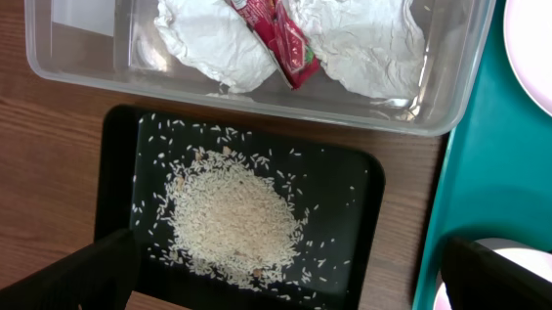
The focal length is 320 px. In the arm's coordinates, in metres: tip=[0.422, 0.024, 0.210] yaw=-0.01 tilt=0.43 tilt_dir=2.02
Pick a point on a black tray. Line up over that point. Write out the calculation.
Black tray: at (337, 168)
Where the gripper would land: (335, 153)
Gap right in the picture ≈ 0.002 m
Gap up in the picture ≈ -0.015 m
Picture right, in the arm's axes = (cos(yaw), sin(yaw)) = (cos(-0.01), sin(-0.01)) = (1.000, -0.010)
Picture up, in the arm's axes = (-sin(yaw), cos(yaw)) = (0.010, 1.000)
Move = gap right × picture right + gap up × picture up = 0.002 × (1.000, -0.010) + (-0.015) × (0.010, 1.000) = (0.002, -0.015) m
New position = tip + move = (0.422, 0.024) + (0.002, -0.015) = (0.424, 0.009) m
Length of the move = √(0.002² + (-0.015)²) = 0.015 m
Lined up before moving (within 0.02 m)? 0.015 < 0.02, so yes
